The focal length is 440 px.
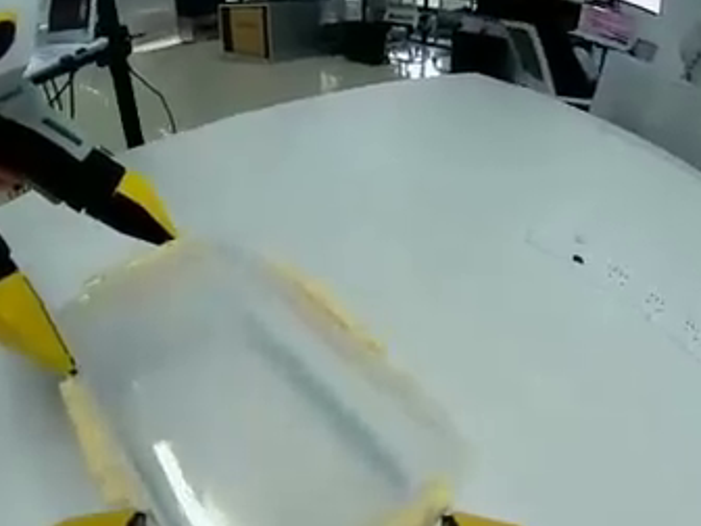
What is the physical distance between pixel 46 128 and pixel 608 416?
35.7cm

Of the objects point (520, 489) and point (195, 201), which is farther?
point (195, 201)

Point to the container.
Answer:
(253,439)

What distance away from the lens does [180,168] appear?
46.8 cm

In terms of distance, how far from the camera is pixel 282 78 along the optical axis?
144.89 inches

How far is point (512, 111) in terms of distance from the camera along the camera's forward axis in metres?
0.727

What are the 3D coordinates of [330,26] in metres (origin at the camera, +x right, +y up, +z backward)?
(-0.138, 2.685, -4.447)

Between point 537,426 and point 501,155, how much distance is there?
40.4cm

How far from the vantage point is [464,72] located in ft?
12.232

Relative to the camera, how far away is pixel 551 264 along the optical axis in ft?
1.146

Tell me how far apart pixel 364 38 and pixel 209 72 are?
5.455 feet

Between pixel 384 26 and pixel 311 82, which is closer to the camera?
pixel 311 82

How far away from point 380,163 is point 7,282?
41.0 centimetres

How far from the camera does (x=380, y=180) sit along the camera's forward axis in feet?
1.481

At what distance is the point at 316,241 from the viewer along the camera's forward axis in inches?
13.94

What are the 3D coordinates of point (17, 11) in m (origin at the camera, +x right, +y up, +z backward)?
(-0.133, 0.114, -0.123)

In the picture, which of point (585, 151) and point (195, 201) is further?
point (585, 151)

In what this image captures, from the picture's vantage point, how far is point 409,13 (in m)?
4.453
